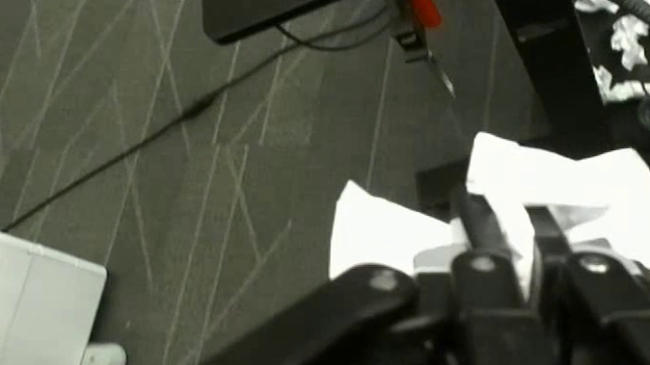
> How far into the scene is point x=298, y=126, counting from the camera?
1.53 m
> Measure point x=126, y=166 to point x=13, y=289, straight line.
0.45 m
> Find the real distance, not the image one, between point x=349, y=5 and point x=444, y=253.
1.50 m
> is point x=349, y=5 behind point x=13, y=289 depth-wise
yes
